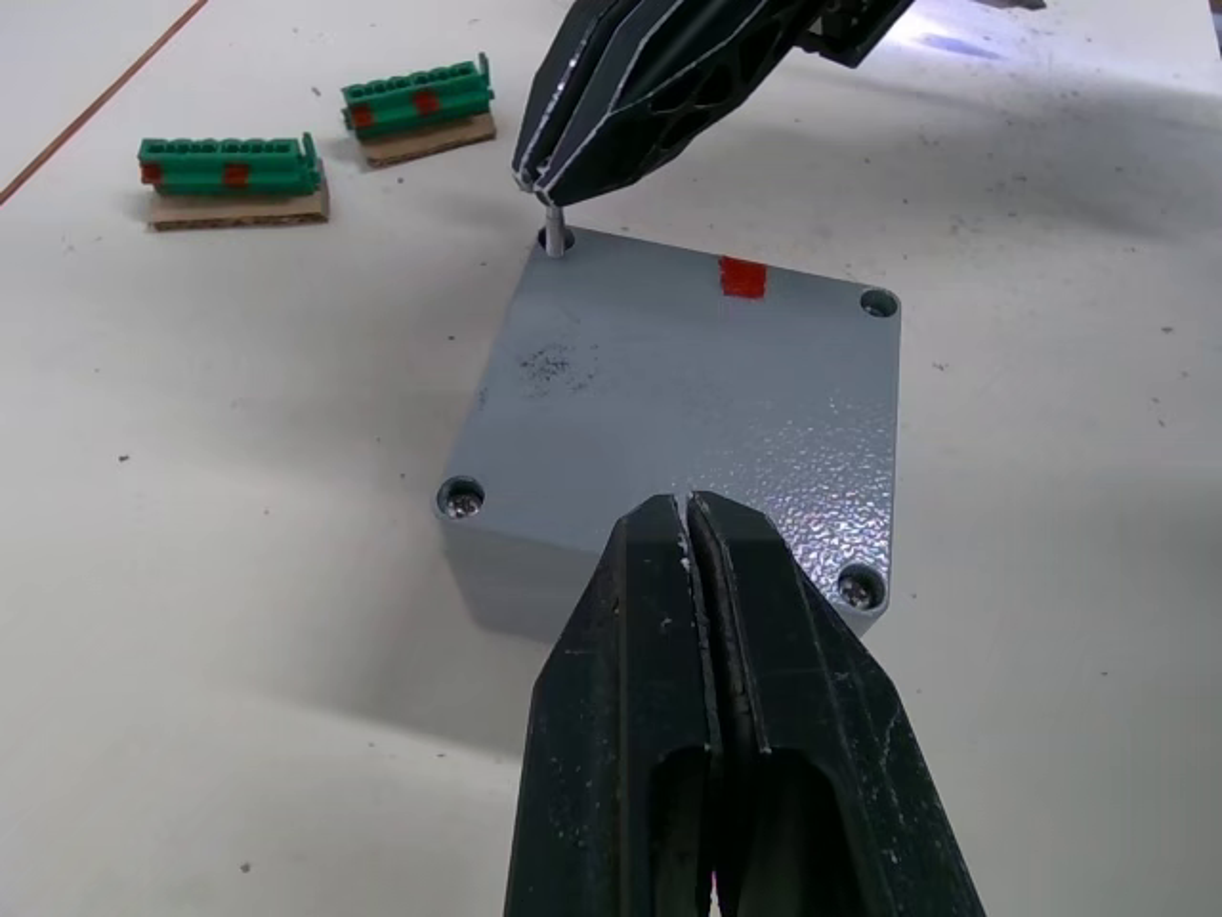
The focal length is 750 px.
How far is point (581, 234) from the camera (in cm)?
15.1
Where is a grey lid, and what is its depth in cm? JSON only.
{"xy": [686, 402], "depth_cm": 13.5}
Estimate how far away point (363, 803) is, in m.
0.151
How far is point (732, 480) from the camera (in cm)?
12.7
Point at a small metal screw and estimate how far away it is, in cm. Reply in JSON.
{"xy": [554, 234], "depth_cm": 14.7}
